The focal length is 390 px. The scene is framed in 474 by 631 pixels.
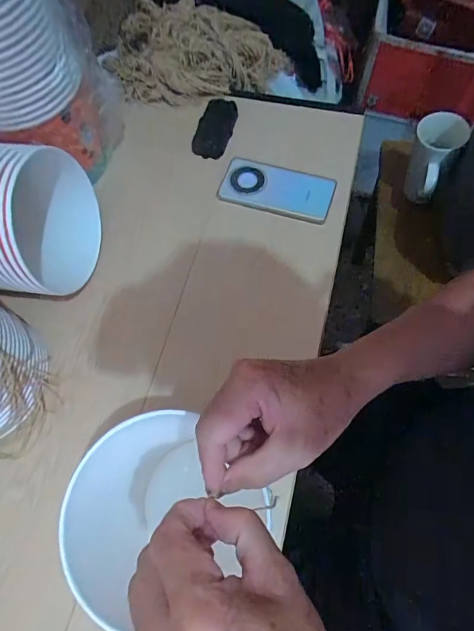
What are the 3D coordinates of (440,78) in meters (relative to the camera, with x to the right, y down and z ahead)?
(0.559, -0.643, 1.055)

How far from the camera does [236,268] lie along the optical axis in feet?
1.834

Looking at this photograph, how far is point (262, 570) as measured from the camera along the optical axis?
0.626 feet

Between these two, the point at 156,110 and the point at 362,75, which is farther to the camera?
the point at 362,75

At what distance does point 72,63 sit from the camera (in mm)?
480

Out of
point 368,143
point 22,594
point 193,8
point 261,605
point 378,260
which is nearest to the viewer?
point 261,605

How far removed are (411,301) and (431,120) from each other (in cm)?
32.2

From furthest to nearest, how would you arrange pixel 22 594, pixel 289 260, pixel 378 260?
pixel 378 260 > pixel 289 260 > pixel 22 594

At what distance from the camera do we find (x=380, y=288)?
2.463 ft

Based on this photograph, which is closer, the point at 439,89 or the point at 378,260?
the point at 378,260

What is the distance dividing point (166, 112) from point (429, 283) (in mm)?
540

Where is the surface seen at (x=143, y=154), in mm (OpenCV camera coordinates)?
(-139, -241, 611)

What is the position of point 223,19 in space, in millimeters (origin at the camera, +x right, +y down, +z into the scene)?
(-19, -478, 657)

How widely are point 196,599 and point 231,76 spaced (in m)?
0.736

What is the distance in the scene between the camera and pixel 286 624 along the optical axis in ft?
0.554

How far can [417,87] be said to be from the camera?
1081 mm

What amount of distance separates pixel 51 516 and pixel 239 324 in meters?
0.336

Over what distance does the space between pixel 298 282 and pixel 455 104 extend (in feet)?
3.249

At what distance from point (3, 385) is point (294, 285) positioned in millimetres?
371

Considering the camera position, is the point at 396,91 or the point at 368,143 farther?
the point at 368,143

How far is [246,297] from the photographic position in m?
0.572

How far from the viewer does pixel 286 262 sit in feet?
1.791

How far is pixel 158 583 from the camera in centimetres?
18.2
